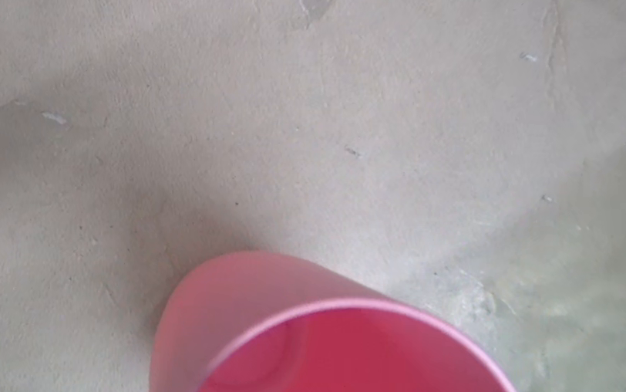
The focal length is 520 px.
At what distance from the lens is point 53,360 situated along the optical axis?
0.610 ft

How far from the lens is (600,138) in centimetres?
25.8

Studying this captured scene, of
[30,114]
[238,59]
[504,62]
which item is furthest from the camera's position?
[504,62]

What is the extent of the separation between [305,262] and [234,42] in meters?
0.08

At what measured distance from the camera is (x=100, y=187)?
0.615 ft

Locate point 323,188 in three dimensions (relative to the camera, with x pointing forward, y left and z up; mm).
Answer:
(219, -2, 3)

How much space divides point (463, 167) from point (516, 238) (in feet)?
0.11

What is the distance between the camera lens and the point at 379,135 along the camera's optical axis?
22.6 cm

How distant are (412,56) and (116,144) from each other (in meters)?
0.12

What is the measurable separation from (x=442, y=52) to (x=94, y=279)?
0.16m

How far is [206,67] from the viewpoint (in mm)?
199

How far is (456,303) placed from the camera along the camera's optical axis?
24.2 centimetres

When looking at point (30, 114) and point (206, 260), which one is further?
point (206, 260)

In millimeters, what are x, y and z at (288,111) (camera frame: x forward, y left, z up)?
(212, 11, 31)

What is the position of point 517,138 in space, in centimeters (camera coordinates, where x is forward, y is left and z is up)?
(24.6, -7.5, 2.2)

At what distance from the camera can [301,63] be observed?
212mm

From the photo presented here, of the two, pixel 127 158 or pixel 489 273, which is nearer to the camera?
pixel 127 158

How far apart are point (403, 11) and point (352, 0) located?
0.02 meters

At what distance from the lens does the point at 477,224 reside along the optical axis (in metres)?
0.24

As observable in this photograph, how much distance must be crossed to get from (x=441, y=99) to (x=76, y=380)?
0.18m

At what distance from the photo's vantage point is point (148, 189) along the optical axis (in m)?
0.19

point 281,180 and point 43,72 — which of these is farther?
point 281,180

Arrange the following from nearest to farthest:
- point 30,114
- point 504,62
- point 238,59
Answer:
point 30,114 → point 238,59 → point 504,62
